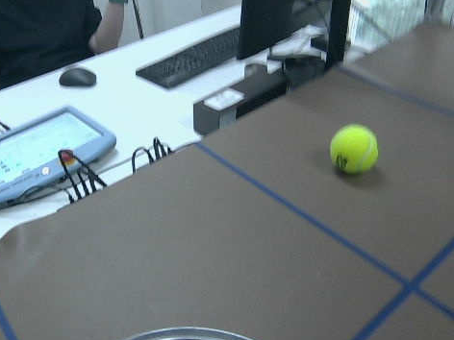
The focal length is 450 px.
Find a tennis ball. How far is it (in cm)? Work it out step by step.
Location: (353, 149)
Endpoints: (353, 124), (353, 173)
Size in pixels = 173 - 124 = 49 px
Physical size ≈ 7.4 cm
Depth = focal length × physical size / size in pixels = 450 × 7.4 / 49 = 68.0 cm
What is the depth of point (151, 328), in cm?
49.0
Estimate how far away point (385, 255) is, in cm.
54.3
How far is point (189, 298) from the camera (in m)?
0.518
